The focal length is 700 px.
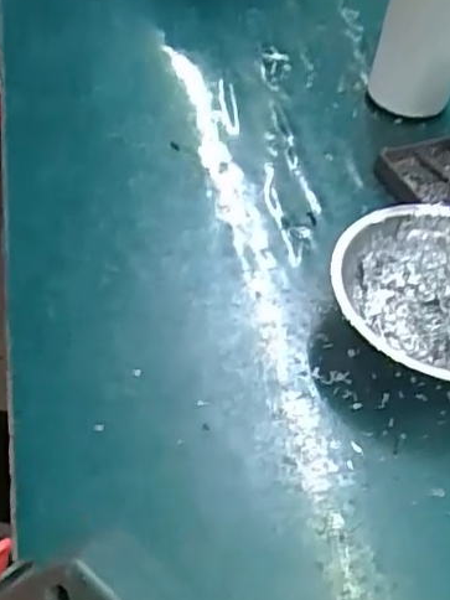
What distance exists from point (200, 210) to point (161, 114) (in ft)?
0.330

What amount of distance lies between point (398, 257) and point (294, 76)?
211mm

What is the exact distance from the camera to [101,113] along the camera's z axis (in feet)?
1.710

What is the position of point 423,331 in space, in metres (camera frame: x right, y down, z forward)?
(0.115, 0.019, 0.400)

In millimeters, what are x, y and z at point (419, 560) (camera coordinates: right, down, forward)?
(92, 124, 318)

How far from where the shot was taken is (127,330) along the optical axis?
0.389 m

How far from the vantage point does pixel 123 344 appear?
0.382 m

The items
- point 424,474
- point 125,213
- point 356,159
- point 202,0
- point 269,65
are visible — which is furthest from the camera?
point 202,0

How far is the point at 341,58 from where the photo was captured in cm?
57.3

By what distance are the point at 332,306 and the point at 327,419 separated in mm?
79

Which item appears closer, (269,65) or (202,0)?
(269,65)

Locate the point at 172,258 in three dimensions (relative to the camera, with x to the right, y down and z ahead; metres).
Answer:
(-0.032, -0.025, 0.432)

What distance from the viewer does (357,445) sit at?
0.356 m

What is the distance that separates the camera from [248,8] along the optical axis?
2.033ft

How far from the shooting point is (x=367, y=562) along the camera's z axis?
1.039 ft

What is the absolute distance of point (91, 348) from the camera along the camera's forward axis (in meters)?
0.379

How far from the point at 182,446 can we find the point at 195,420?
0.016 metres

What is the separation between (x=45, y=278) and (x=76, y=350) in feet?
0.182

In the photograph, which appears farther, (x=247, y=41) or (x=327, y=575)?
(x=247, y=41)

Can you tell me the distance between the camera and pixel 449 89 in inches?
21.17

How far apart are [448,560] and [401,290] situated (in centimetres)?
16.2

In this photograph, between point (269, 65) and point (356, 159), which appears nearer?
point (356, 159)

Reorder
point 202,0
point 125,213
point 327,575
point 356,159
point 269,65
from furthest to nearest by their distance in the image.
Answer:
point 202,0
point 269,65
point 356,159
point 125,213
point 327,575
